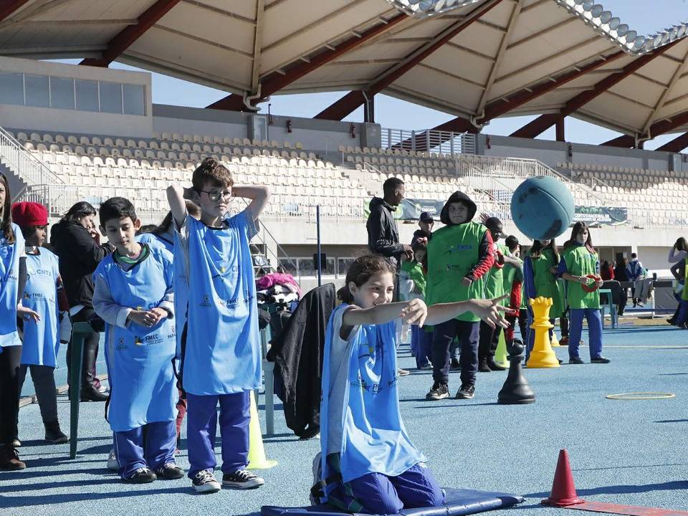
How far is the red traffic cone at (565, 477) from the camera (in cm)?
453.1
